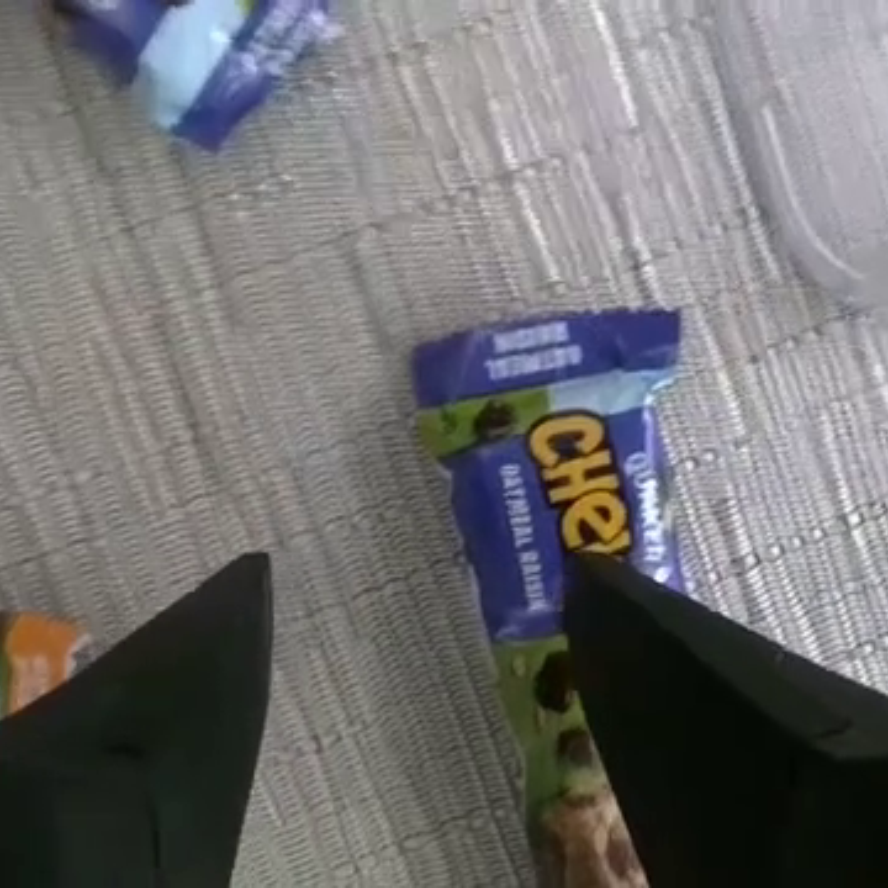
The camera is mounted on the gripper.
Is the blue-and-green bar at [556, 494] leftward or rightward of the gripper?
Right
in gripper-cam coordinates, is the blue wrapper at [201, 45] an up move or a down move?
Up
How much farther forward along the approach axis is the blue wrapper at [201, 45] than the fingertips?
Approx. 4.0 centimetres
How far left/right must the TCP travel to sit in line with the blue wrapper at [201, 45]?
3.3 centimetres left
The blue-and-green bar at [556, 494]: how far in front of the fingers, along the direction the hand points?
Approx. 1.9 centimetres
